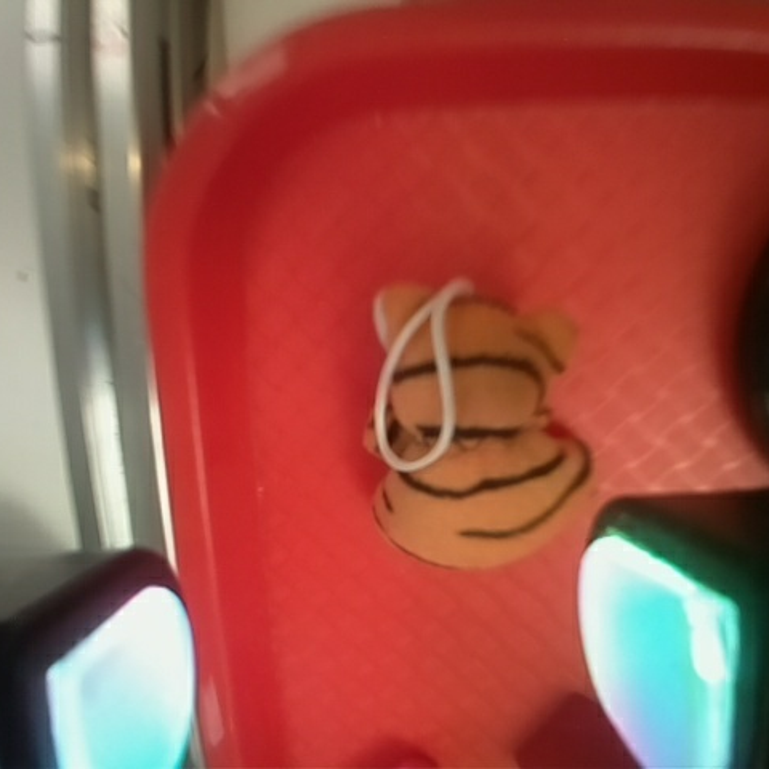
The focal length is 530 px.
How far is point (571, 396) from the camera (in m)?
0.124
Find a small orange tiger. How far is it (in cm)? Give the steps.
Pixel: (471, 444)
Edges: (464, 281), (487, 567)
Apparent size = sqrt((487 - 464)^2 + (567 - 281)^2) = 287 px
Actual size: about 5.2 cm
Distance = focal length * actual size / apparent size = 530 * 5.2 / 287 = 9.6 cm
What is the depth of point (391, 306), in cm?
9.5
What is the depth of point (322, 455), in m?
0.134
